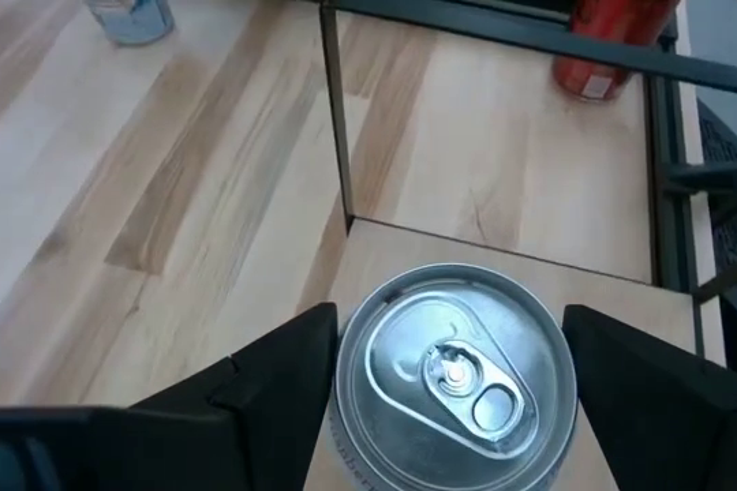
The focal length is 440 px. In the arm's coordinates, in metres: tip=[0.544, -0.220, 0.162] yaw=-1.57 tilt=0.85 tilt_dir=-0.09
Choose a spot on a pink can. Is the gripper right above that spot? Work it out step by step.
Pink can: pixel (449, 379)
Spot straight below the gripper: (453, 322)
Gap right in the image ≈ -0.001 m
Gap up in the image ≈ -0.014 m
Image right, in the arm's axes = (cos(yaw), sin(yaw)) = (cos(-1.57), sin(-1.57)) = (0.001, -1.000)
Image up, in the arm's axes = (-sin(yaw), cos(yaw)) = (1.000, 0.001)
Move = gap right × image right + gap up × image up = -0.001 × (0.001, -1.000) + (-0.014) × (1.000, 0.001) = (-0.014, 0.001) m
New position = tip + move = (0.544, -0.220) + (-0.014, 0.001) = (0.530, -0.219) m
Length of the move = √((-0.014)² + 0.001²) = 0.014 m
Lined up (within 0.02 m)? 0.014 < 0.02, so yes
